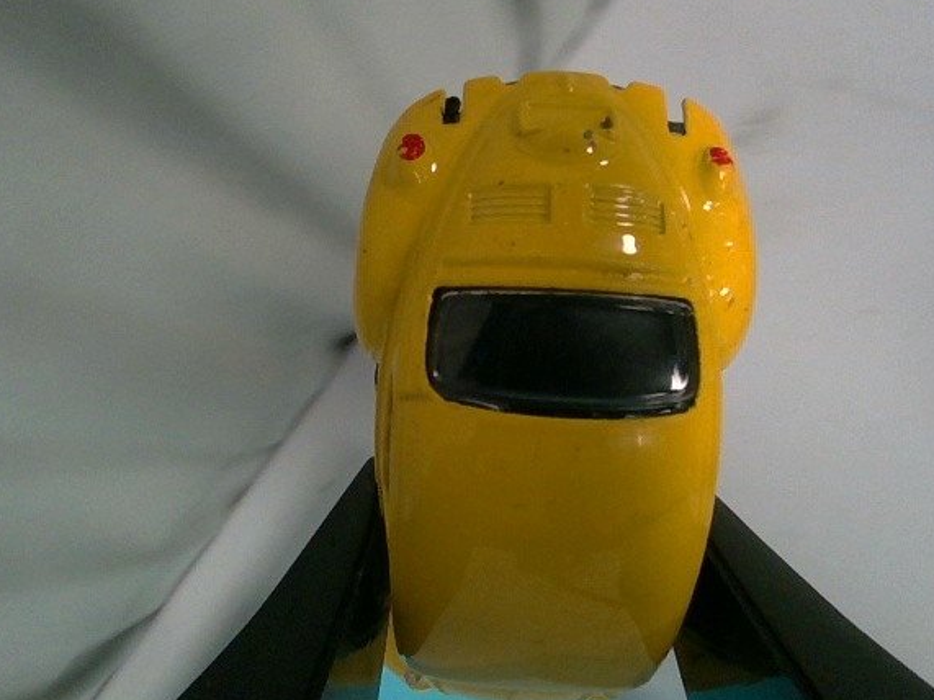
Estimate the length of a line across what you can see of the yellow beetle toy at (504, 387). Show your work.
Physical size ≈ 3.6 cm
Opposite edges: (377, 387), (720, 387)
Size in pixels = 720 - 377 = 343 px
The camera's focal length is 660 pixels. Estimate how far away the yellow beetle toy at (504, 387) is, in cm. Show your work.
Depth = focal length × physical size / size in pixels = 660 × 3.6 / 343 = 6.9 cm
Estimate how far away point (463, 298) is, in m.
0.068
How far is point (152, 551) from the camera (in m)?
0.340
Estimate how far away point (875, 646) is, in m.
0.063
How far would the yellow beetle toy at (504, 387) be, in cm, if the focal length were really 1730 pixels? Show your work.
Depth = focal length × physical size / size in pixels = 1730 × 3.6 / 343 = 18.2 cm
